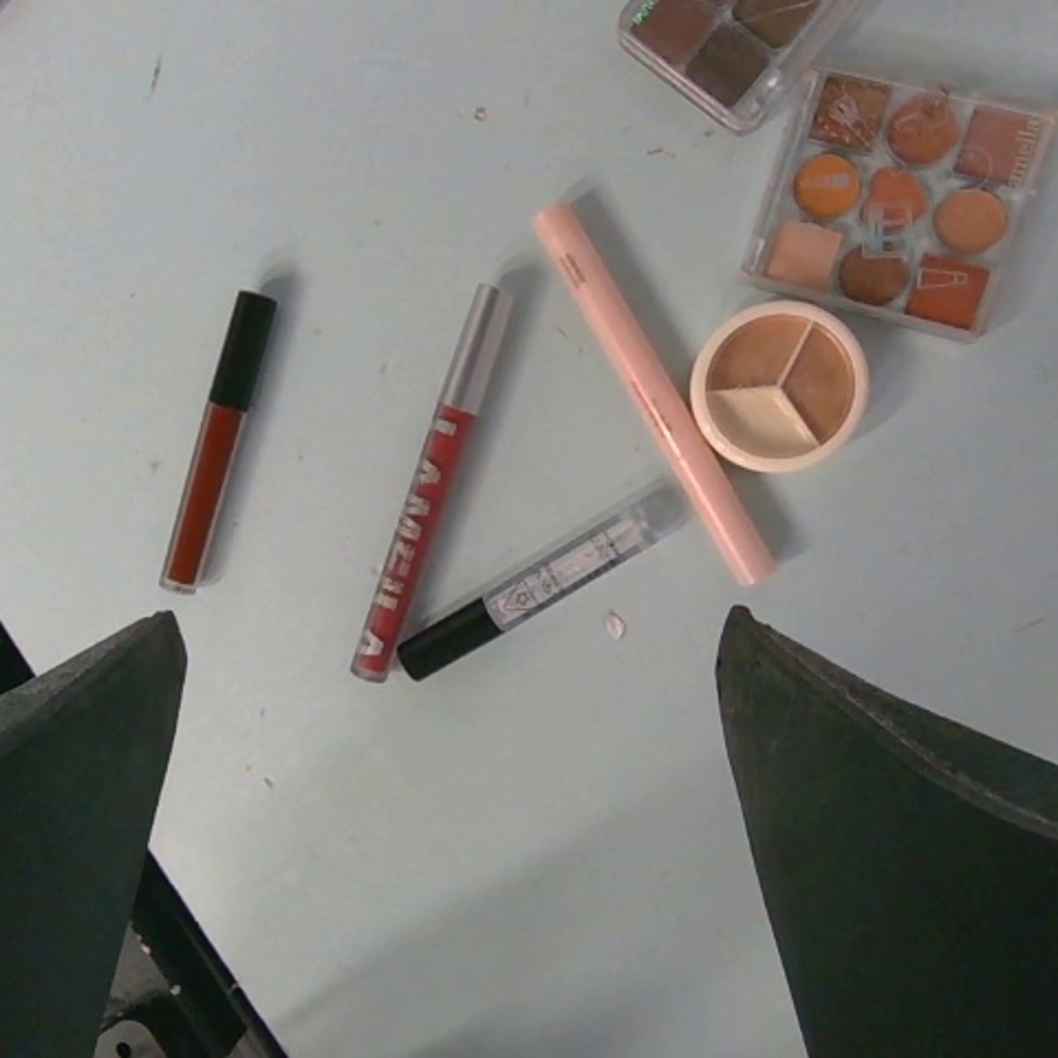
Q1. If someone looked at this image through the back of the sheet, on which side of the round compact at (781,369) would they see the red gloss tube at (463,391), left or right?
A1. Right

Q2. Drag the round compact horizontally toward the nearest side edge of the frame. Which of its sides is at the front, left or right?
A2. Right

